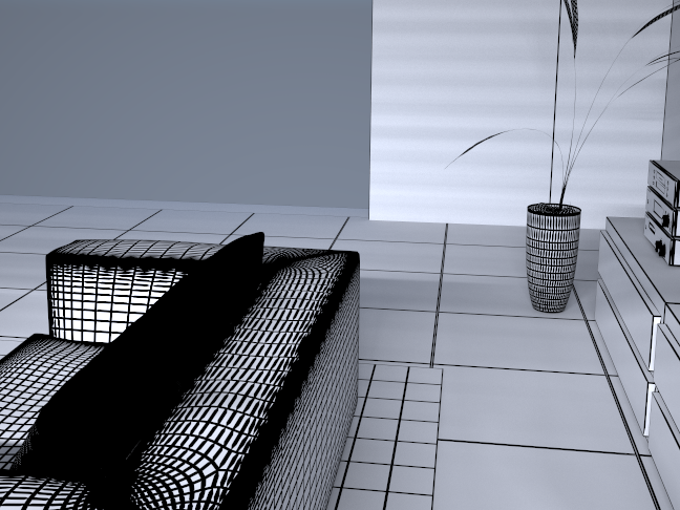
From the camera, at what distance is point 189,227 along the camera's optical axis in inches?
213

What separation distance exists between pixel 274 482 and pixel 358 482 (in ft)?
3.29

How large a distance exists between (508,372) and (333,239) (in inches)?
79.7

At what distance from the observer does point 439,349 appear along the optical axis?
348 centimetres

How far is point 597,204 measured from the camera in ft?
17.8

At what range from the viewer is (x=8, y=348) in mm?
3418

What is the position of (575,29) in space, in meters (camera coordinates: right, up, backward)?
(0.95, 0.90, -3.69)

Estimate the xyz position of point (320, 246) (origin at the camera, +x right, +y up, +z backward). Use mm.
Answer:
(-106, 50, -5003)

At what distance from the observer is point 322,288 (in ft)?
7.61

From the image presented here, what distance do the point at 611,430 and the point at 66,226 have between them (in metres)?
3.59

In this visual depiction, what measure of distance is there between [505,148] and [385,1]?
1106mm

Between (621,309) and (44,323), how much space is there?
2.20 m

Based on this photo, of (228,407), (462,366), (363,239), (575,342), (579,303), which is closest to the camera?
(228,407)

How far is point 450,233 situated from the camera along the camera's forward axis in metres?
5.32

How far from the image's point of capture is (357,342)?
2.71 meters

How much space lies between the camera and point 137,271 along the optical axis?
258 cm

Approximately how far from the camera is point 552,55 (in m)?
5.26

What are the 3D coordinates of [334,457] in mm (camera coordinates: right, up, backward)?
(-15, -492, -2298)

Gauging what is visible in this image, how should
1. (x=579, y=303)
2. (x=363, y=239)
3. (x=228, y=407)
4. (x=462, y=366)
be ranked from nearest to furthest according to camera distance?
(x=228, y=407) → (x=462, y=366) → (x=579, y=303) → (x=363, y=239)

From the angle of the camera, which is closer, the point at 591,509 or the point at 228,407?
the point at 228,407

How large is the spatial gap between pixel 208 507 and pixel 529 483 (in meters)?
1.42

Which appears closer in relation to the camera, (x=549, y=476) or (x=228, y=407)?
(x=228, y=407)

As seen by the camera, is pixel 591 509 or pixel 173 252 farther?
pixel 173 252
